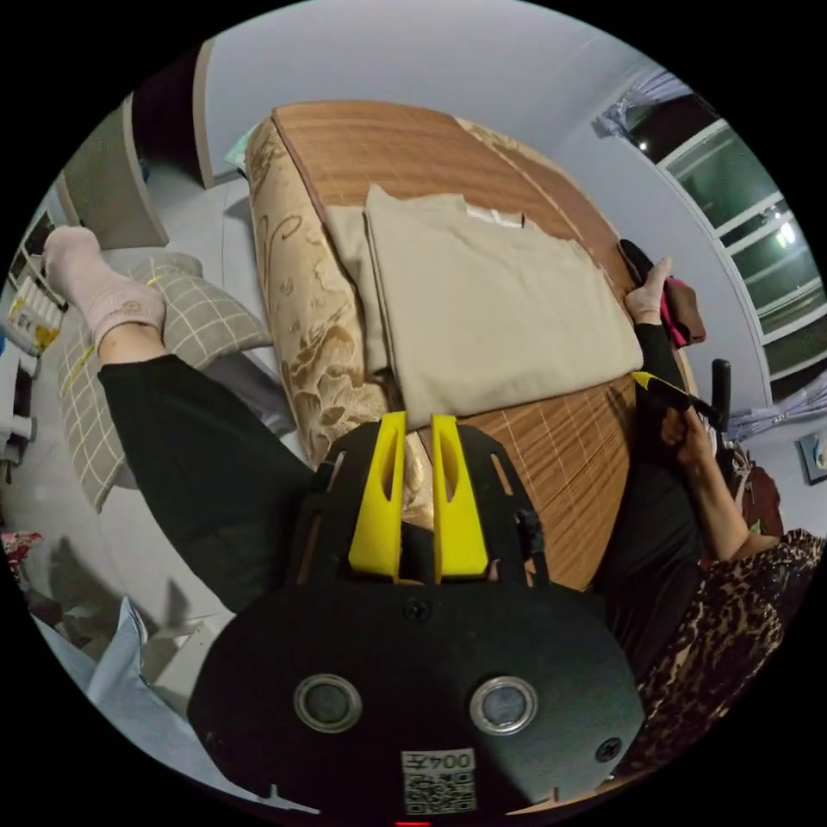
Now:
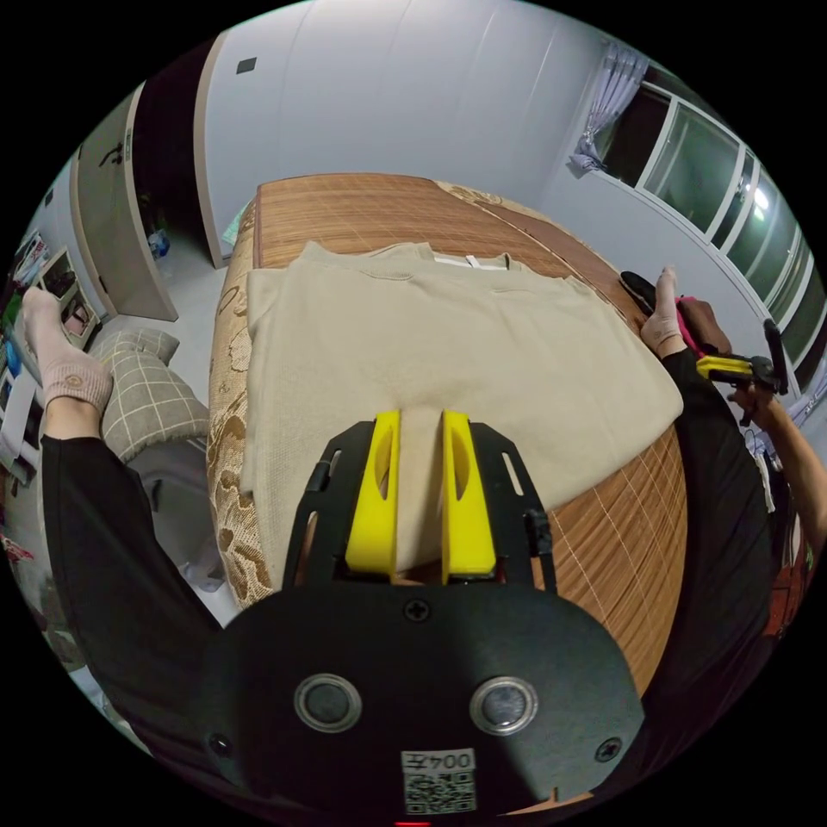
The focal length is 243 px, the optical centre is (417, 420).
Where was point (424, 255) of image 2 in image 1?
[460, 207]
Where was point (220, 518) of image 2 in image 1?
[325, 402]
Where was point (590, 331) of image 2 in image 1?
[579, 291]
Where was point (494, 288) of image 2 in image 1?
[512, 246]
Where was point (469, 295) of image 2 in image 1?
[496, 252]
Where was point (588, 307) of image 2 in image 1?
[582, 270]
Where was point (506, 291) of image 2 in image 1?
[521, 250]
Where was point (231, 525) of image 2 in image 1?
[342, 404]
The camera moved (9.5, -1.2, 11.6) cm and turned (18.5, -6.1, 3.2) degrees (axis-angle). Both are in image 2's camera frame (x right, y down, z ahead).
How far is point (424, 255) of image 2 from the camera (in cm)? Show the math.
Match in image 1: (460, 207)
Lens distortion: too large to triangulate
Depth by eye ≈ 34.2 cm
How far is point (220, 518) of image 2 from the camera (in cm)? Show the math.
Match in image 1: (325, 402)
Lens distortion: too large to triangulate
Depth by eye ≈ 16.0 cm
